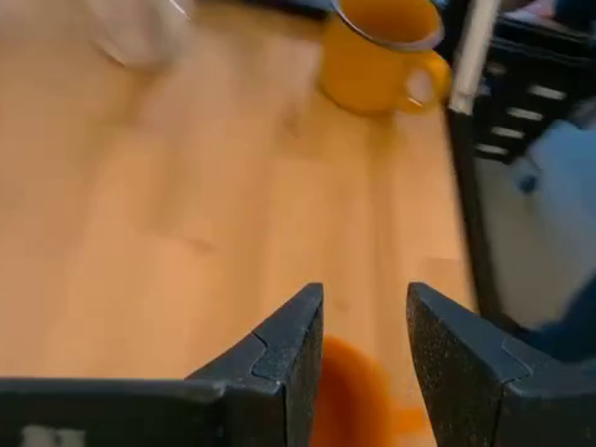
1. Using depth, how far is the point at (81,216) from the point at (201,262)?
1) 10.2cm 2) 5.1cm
1)
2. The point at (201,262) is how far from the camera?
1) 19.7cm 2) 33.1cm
2)
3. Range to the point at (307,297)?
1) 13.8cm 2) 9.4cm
2)
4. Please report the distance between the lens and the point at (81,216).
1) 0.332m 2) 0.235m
1)
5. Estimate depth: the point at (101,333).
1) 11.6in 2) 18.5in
1)
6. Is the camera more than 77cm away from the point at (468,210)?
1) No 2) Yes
1)
